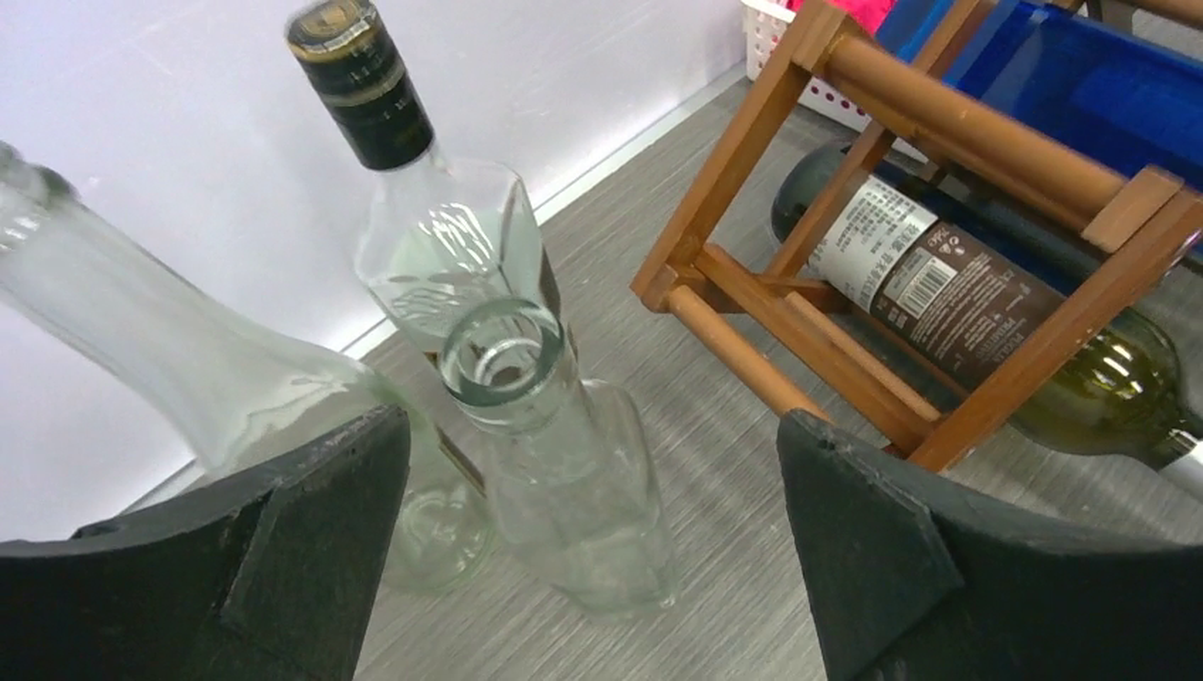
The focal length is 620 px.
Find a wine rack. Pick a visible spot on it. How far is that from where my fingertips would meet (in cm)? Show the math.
Where the fingertips would meet: pixel (590, 418), depth ~ 14.9 cm
Wine rack: pixel (1134, 216), depth ~ 15.2 cm
Ahead = object depth - fingertip depth = 15.2 - 14.9 = 0.3 cm
Right of the fingertips ~ 13.6 cm
Down from the fingertips ~ -5.0 cm
Distance = sqrt(ahead**2 + right**2 + down**2) = sqrt(0.3**2 + 13.6**2 + (-5.0)**2) = 14.5 cm
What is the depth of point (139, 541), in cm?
6.8
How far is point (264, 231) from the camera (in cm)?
38.3
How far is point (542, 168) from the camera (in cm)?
50.9
